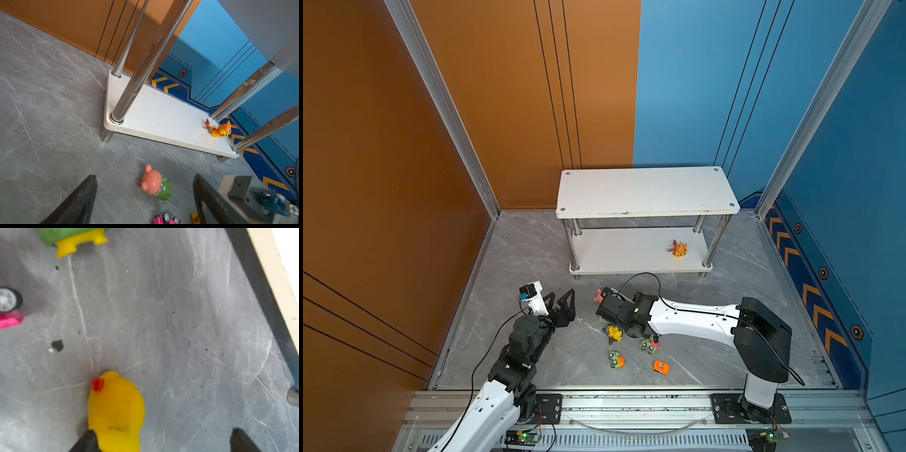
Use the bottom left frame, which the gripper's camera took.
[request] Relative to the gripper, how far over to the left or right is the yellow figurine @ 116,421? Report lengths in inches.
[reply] Close to 1.1 in left.
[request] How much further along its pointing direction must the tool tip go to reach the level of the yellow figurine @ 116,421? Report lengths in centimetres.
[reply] Around 2.4 cm to go.
